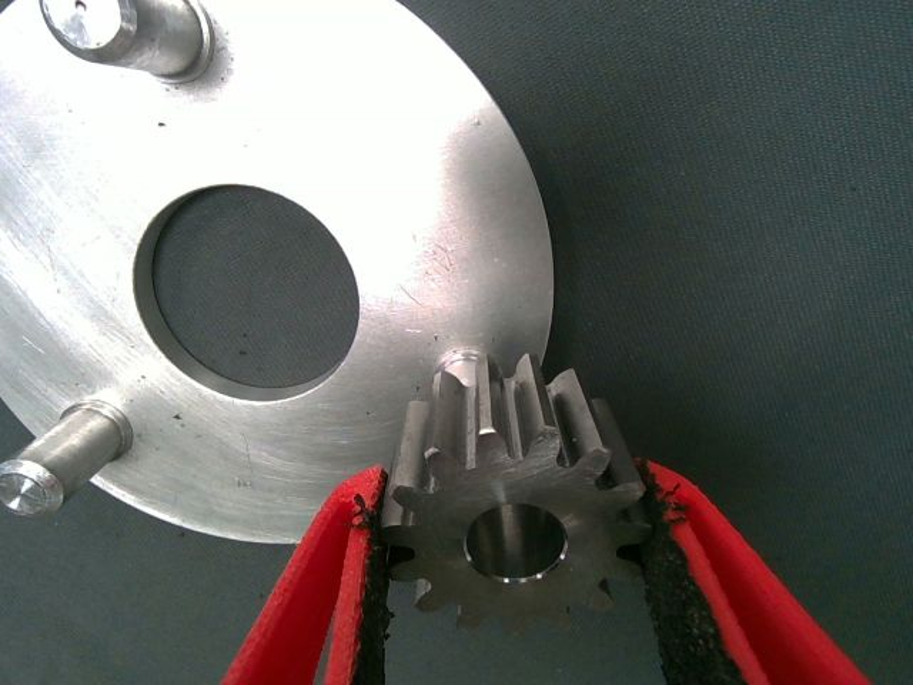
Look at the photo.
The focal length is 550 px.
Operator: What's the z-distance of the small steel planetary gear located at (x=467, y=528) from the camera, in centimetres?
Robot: 8.2 cm.
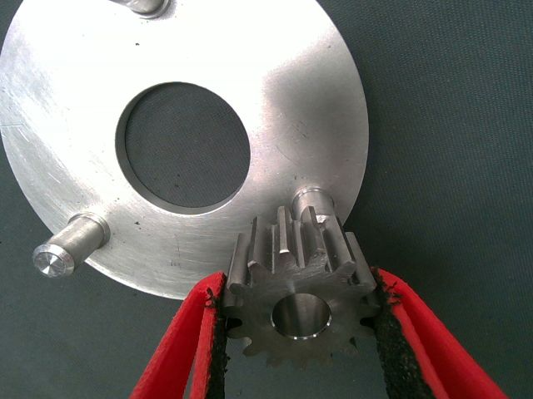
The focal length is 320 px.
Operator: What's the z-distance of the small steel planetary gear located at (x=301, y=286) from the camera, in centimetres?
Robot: 7.9 cm.
